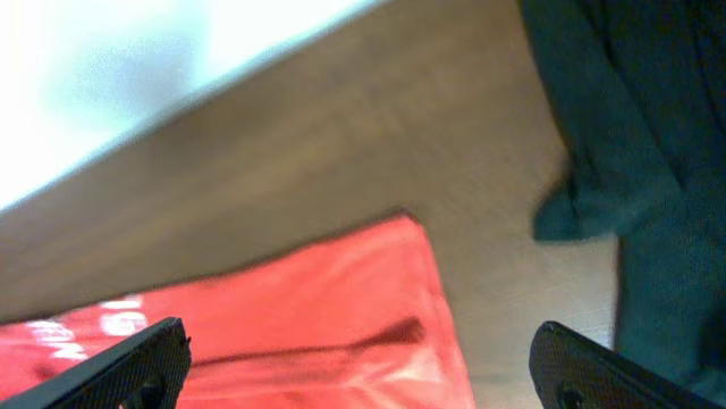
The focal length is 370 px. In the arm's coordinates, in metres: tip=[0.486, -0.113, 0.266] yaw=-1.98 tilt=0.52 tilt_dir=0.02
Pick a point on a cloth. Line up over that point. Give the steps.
Cloth: pixel (321, 328)
Where the gripper would land: (424, 249)
Gap right in the picture: about -0.108 m
Gap up in the picture: about -0.088 m
Picture right, in the arm's axes = (cos(yaw), sin(yaw)) = (cos(-1.98), sin(-1.98)) = (-0.398, -0.917)
Picture up, in the arm's axes = (-sin(yaw), cos(yaw)) = (0.917, -0.398)
Move = gap right * picture right + gap up * picture up = -0.108 * (-0.398, -0.917) + (-0.088) * (0.917, -0.398) = (-0.038, 0.134) m
Goal = tip + move = (0.486, -0.113) + (-0.038, 0.134) = (0.448, 0.021) m
Distance to move = sqrt((-0.038)^2 + 0.134^2) = 0.139 m
Lined up to begin with (within 0.02 m)? 0.139 >= 0.02, so no
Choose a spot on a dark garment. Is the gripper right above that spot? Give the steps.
Dark garment: pixel (631, 52)
Where the gripper would land: (424, 249)
Gap right in the picture: about 0.180 m
Gap up in the picture: about 0.177 m
Picture right, in the arm's axes = (cos(yaw), sin(yaw)) = (cos(-1.98), sin(-1.98)) = (-0.398, -0.917)
Picture up, in the arm's axes = (-sin(yaw), cos(yaw)) = (0.917, -0.398)
Move = gap right * picture right + gap up * picture up = 0.180 * (-0.398, -0.917) + 0.177 * (0.917, -0.398) = (0.091, -0.236) m
Goal = tip + move = (0.486, -0.113) + (0.091, -0.236) = (0.577, -0.349) m
Distance to move = sqrt(0.091^2 + (-0.236)^2) = 0.253 m
Lined up (within 0.02 m)? 0.253 >= 0.02, so no
